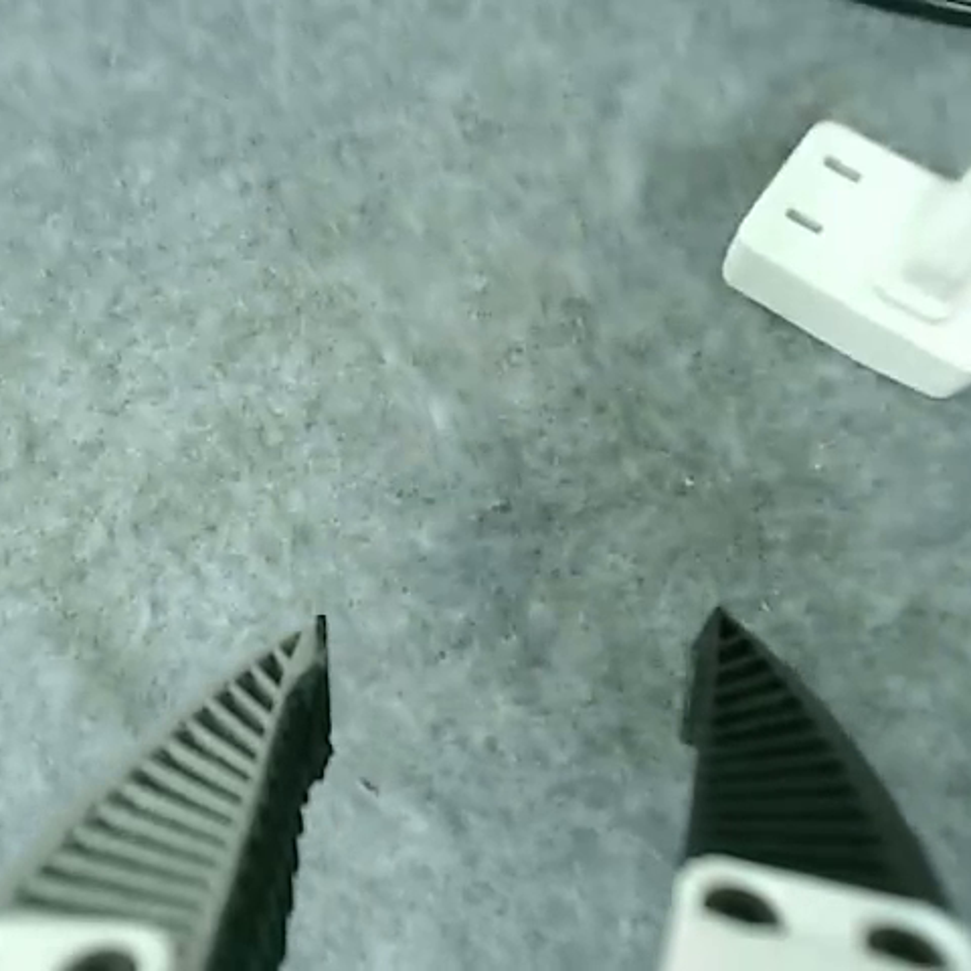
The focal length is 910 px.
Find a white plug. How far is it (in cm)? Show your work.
Pixel: (899, 263)
Opposite edges: (897, 155), (909, 385)
Apparent size = √((909 - 897)² + (385 - 155)²) = 230 px
Real size ≈ 4.1 cm
Depth = focal length × real size / apparent size = 910 × 4.1 / 230 = 16.2 cm
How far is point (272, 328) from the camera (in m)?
0.207
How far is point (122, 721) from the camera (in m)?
0.194
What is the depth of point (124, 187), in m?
0.224
